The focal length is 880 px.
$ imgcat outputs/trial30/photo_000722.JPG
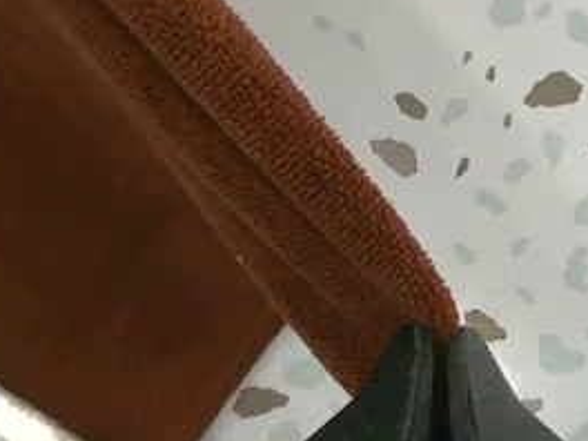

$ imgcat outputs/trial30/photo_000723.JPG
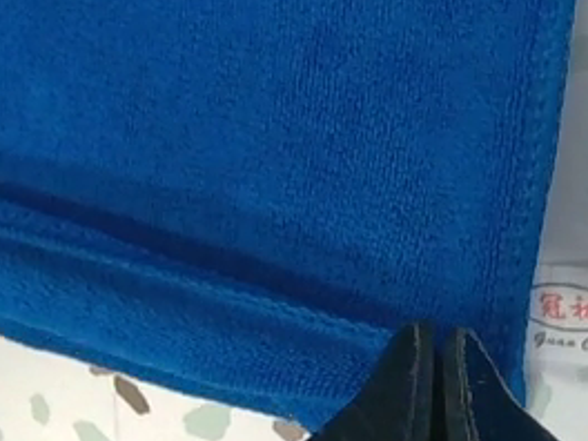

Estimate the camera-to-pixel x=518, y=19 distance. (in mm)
Approximately 157 mm.
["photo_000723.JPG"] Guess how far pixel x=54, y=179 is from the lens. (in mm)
Approximately 216 mm.
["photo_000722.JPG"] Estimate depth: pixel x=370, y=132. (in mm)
Approximately 343 mm.
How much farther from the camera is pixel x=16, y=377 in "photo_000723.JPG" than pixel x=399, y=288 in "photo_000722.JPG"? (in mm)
146 mm.
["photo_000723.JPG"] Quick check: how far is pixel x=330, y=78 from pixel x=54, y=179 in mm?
Approximately 76 mm.
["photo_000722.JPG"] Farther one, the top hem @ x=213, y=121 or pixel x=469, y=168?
Pixel x=469, y=168.
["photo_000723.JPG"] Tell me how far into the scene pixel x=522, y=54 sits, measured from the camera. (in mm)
Approximately 158 mm.
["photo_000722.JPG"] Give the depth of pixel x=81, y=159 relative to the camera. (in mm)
Approximately 317 mm.
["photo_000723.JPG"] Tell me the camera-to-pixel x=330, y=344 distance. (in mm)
Approximately 185 mm.
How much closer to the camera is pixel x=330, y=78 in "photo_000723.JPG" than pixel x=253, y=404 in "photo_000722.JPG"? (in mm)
167 mm.
